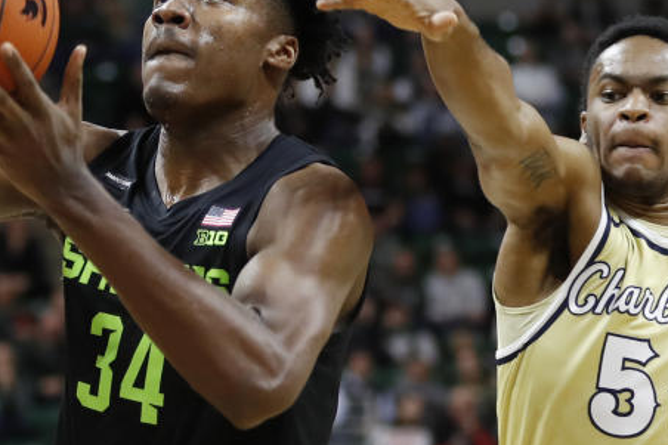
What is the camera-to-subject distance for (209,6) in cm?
436

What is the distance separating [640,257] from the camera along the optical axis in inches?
202

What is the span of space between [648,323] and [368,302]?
1145 centimetres

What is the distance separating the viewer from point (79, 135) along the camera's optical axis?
142 inches

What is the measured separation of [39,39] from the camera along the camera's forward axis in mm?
3784

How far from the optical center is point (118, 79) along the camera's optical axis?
19.2 meters

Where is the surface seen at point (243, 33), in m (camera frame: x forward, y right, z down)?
(4.37, -0.22, -0.45)

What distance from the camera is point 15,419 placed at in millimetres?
14743

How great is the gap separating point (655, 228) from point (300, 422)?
5.30 ft

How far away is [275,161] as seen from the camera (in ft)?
14.1

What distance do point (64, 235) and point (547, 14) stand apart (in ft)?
56.5

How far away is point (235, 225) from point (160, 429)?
0.49m

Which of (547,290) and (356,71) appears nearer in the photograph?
(547,290)

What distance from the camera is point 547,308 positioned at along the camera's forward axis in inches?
199

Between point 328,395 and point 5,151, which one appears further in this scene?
point 328,395

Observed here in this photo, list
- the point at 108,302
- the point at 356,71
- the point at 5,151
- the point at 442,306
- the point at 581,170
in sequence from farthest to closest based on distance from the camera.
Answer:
the point at 356,71 → the point at 442,306 → the point at 581,170 → the point at 108,302 → the point at 5,151

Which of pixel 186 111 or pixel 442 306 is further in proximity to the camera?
pixel 442 306

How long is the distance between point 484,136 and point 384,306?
39.3 ft

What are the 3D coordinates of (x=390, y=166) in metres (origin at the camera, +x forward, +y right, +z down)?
(18.78, 0.59, -0.58)

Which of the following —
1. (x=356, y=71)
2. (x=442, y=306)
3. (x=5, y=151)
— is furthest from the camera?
(x=356, y=71)

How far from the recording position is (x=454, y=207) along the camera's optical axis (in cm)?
1809

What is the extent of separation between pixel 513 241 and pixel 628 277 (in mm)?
345

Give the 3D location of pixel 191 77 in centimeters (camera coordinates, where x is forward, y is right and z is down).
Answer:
(429, -34, -34)
